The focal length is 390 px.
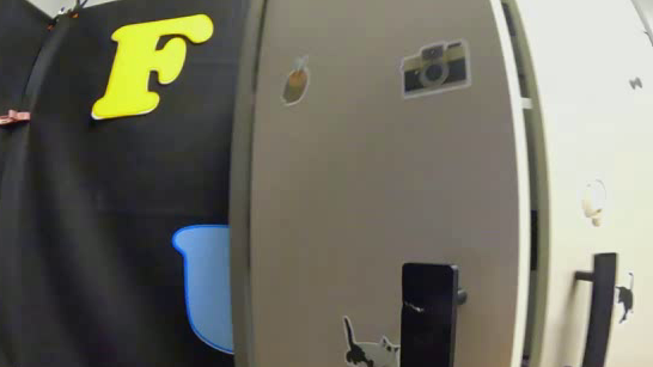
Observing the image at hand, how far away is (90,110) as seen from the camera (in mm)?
847

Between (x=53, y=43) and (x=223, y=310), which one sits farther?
(x=53, y=43)

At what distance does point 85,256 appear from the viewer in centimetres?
75.5

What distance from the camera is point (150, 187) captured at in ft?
2.654

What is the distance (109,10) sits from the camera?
0.936 m

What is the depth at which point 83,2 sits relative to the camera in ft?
3.137

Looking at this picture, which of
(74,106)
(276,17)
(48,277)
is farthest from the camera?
(74,106)

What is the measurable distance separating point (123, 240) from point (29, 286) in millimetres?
310

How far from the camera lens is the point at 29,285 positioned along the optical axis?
70.2cm

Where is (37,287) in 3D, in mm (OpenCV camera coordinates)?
(-716, 250, 708)

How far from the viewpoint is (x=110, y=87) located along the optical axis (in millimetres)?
865

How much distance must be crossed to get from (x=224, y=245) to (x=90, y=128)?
0.504 metres

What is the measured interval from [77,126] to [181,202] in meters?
0.398

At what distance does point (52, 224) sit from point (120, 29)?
2.098 feet

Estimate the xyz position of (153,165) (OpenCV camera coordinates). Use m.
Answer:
(-0.397, -0.058, 0.821)

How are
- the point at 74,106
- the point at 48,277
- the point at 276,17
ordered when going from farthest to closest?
1. the point at 74,106
2. the point at 48,277
3. the point at 276,17

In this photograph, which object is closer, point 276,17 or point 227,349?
point 276,17

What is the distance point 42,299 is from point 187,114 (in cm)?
62.6

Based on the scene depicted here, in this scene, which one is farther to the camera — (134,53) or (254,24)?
(134,53)

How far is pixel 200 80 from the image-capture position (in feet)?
2.873

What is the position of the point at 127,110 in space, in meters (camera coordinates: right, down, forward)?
(-0.493, -0.223, 0.852)

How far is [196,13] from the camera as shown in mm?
930

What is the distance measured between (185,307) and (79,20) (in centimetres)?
104.7
